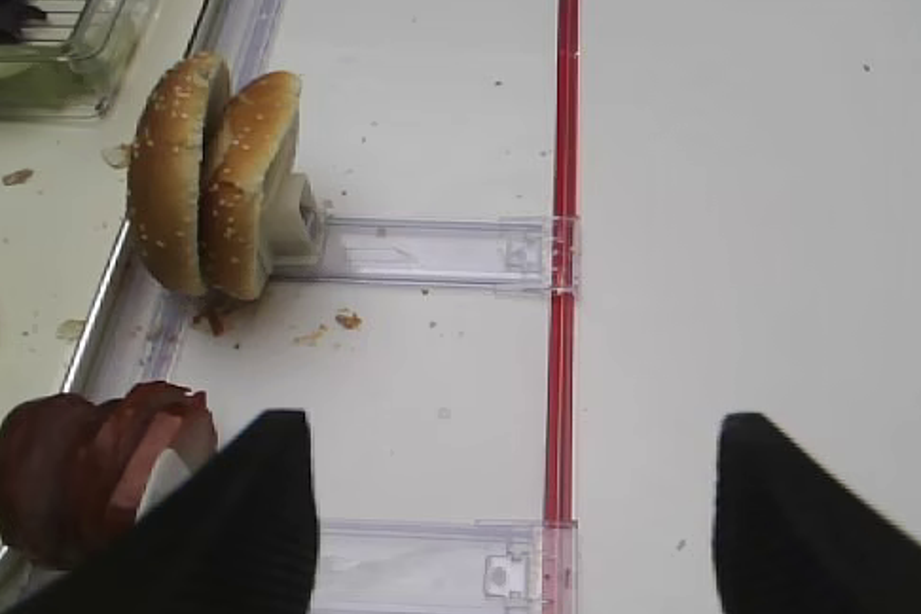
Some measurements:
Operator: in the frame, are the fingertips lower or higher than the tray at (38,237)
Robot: The fingertips are lower in the frame.
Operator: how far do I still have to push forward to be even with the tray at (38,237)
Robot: Close to 286mm.
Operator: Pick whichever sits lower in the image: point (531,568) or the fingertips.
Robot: In the image, point (531,568) appears lower than the fingertips.
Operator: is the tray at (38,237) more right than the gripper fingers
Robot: No.
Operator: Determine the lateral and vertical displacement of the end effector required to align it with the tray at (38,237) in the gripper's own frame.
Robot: Shift 210mm to the left and 83mm down.
